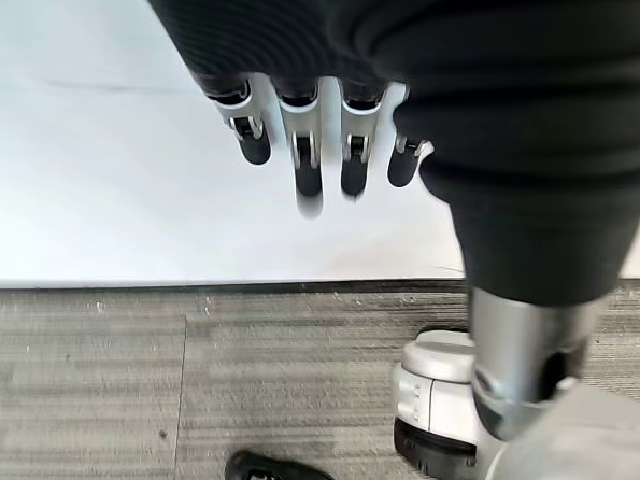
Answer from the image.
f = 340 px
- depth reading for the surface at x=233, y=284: 60.3 centimeters.
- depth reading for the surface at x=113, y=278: 51.4 centimeters.
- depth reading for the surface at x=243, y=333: 58.2 centimeters.
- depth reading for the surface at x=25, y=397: 54.7 centimeters.
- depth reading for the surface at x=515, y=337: 8.1 centimeters.
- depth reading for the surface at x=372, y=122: 13.6 centimeters.
